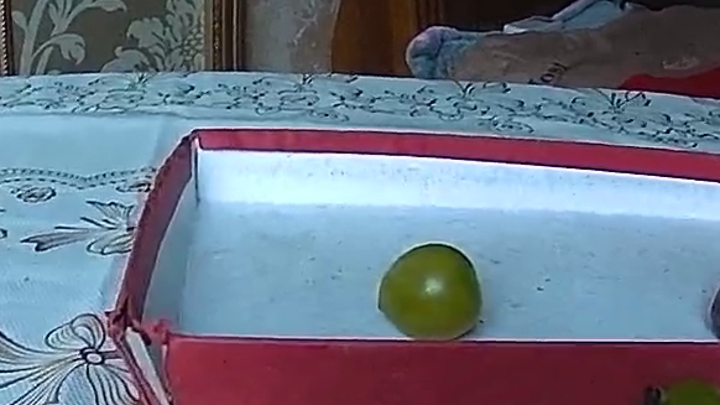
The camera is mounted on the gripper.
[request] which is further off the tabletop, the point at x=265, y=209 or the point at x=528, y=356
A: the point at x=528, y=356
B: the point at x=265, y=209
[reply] A
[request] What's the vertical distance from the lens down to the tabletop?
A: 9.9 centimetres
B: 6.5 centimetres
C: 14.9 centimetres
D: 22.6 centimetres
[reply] C
